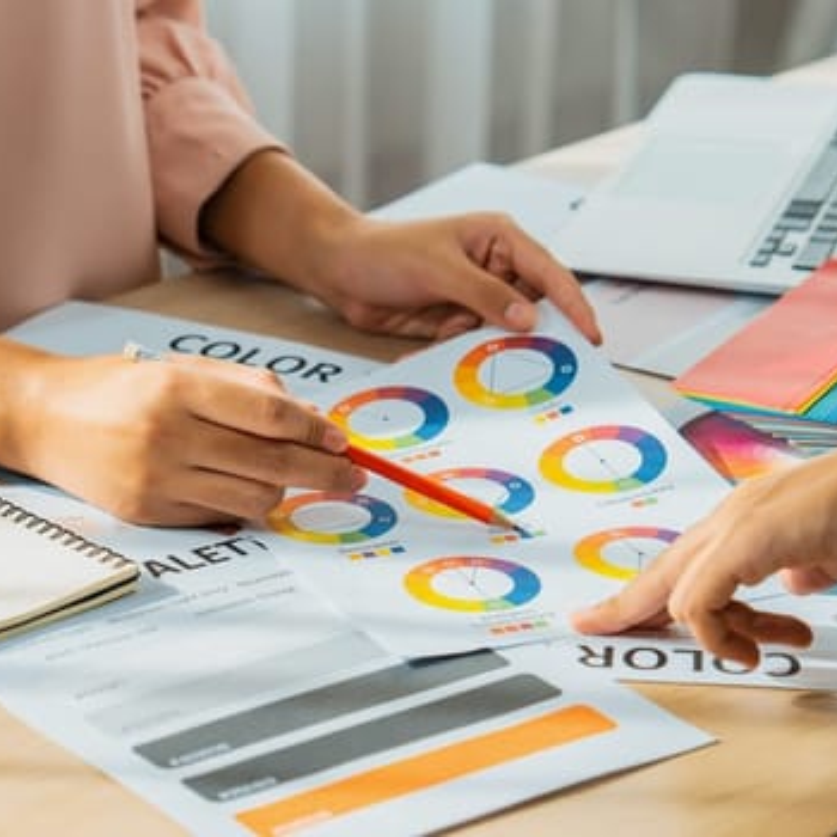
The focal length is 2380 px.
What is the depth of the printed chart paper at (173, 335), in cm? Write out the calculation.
Endpoints: (25, 320), (360, 375)
Physical span ≈ 20.6 cm
Span in pixels = √((360 − 25)² + (375 − 320)²) = 339 px
Depth = focal length × physical span ÷ span in pixels = 2380 × 20.6 ÷ 339 = 144.6 cm
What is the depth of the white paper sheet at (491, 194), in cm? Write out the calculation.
Endpoints: (371, 213), (584, 190)
Physical span ≈ 14.9 cm
Span in pixels = √((584 − 371)² + (213 − 190)²) = 214 px
Depth = focal length × physical span ÷ span in pixels = 2380 × 14.9 ÷ 214 = 165.7 cm
